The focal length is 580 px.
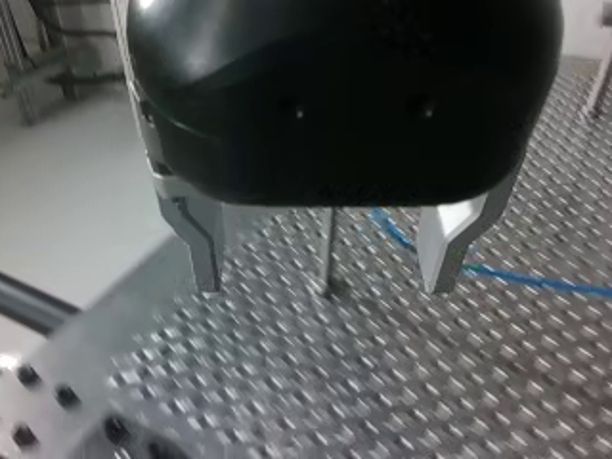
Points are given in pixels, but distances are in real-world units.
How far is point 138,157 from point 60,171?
23.9 cm

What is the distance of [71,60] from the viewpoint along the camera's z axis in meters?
2.041

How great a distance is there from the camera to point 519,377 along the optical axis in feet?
1.133

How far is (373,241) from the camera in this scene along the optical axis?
442 mm

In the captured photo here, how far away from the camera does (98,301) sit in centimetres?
38.8

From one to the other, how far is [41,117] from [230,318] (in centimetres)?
194.0

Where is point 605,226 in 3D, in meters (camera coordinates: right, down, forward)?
(0.230, -0.002, 0.461)

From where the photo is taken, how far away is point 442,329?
1.229 feet

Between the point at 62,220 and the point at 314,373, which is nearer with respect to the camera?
the point at 314,373

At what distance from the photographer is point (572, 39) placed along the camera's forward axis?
2.323ft

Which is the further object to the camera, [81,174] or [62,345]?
[81,174]

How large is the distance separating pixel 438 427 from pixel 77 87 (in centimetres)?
211.4

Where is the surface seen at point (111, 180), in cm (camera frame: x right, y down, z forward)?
(-58.4, -14.7, 173.1)

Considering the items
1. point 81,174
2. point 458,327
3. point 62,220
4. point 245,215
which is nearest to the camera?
point 458,327

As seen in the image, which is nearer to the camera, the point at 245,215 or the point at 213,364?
the point at 213,364

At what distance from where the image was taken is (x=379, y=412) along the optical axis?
12.77 inches

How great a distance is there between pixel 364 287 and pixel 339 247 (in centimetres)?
4.5

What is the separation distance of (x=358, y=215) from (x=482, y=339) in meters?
0.147

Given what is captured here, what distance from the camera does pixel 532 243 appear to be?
17.42 inches

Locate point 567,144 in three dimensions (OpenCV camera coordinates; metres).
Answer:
(0.243, -0.079, 0.559)

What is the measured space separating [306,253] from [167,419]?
16.3cm

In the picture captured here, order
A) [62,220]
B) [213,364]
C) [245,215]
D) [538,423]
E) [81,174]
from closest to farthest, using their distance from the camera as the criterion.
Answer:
[538,423]
[213,364]
[245,215]
[62,220]
[81,174]

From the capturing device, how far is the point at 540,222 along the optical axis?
0.462 meters
